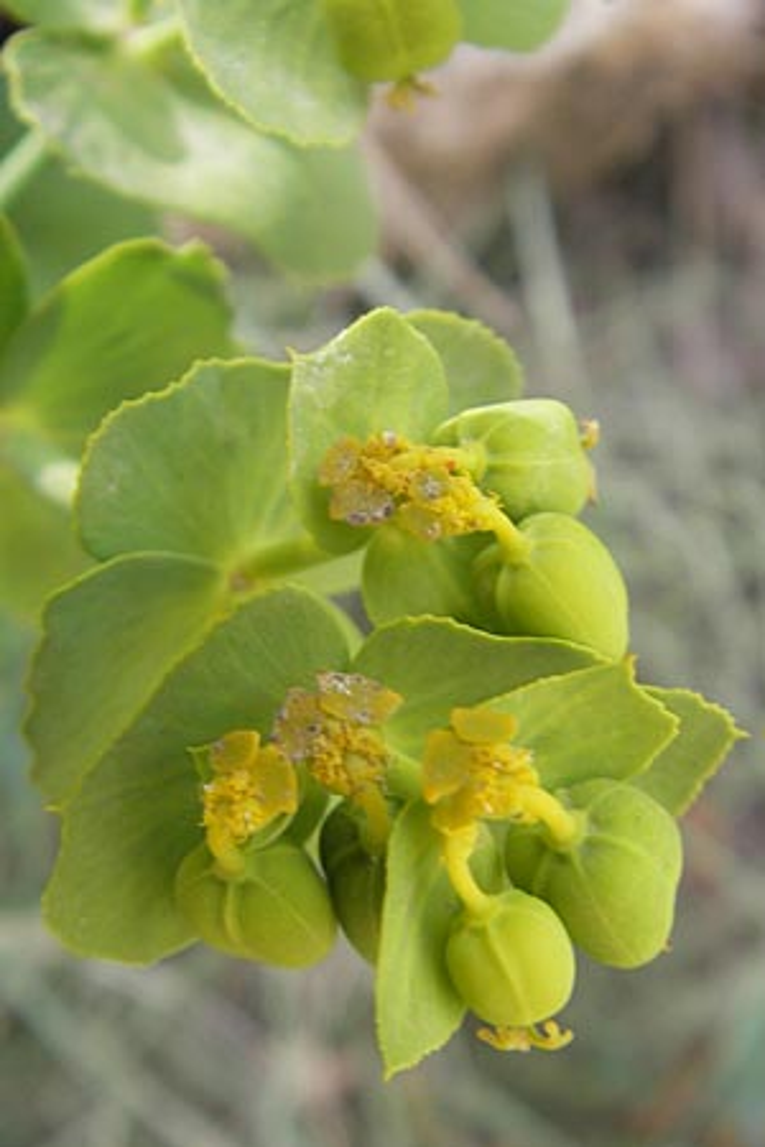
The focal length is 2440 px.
- What distance separates the green seed capsule seen at x=608, y=872 from the camera? Roughly is fine. Spell it out.
- three inches
- What depth does the camera see the point at x=628, y=837 at? Roughly is fine. Spell it out.
- three inches
- If I'm looking through this camera, how far away is the point at x=442, y=518? Roughly is fine. Spell it out.
- three inches
- How far away from the viewer does the green leaf seen at x=167, y=781 sit? Roughly is fine. Spell it out.
- three inches
- Depth reading at the point at x=286, y=52? Roughly is fine. Spell it out.
- three inches
- Tell me the distance from the viewpoint to the point at x=235, y=819. Roughly is fine. Spell it out.
- three inches
